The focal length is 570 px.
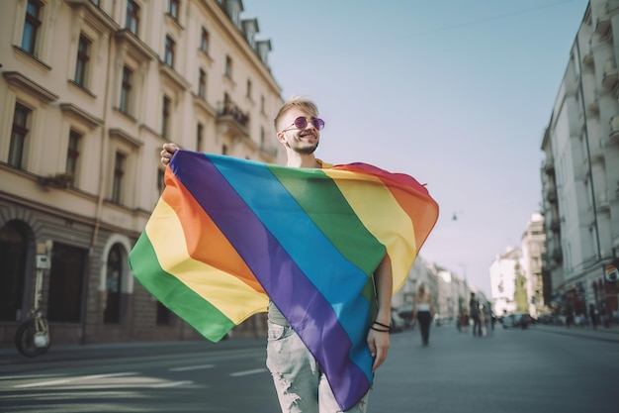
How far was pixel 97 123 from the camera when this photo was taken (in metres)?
21.1

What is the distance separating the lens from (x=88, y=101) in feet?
68.4

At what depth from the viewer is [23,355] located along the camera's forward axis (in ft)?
39.5

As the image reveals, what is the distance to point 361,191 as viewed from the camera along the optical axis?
244 cm

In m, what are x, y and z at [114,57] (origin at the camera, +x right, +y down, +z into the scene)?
(-7.77, -5.90, 22.61)

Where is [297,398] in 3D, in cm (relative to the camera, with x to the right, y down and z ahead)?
(-5, 73, 216)

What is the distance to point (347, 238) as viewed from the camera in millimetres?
2340

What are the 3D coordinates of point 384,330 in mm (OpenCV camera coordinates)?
(284, 470, 2160)

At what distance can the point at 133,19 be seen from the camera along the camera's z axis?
961 inches

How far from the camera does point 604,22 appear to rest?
37.8 metres

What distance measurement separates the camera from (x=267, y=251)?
2.41 meters

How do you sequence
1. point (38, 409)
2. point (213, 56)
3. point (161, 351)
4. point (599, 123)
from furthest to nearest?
point (599, 123) → point (213, 56) → point (161, 351) → point (38, 409)

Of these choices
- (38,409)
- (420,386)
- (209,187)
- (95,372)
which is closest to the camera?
(209,187)

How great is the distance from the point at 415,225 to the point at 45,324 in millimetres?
12169

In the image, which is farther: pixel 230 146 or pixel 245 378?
pixel 230 146

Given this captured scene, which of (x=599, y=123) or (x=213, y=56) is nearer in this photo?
(x=213, y=56)

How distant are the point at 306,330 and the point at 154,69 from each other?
25292mm

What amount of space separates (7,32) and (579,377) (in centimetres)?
1753

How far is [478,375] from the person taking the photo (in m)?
8.70

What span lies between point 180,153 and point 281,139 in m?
0.48

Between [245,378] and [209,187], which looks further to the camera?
[245,378]

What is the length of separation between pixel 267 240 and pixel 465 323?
4130 centimetres

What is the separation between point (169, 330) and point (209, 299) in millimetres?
23905
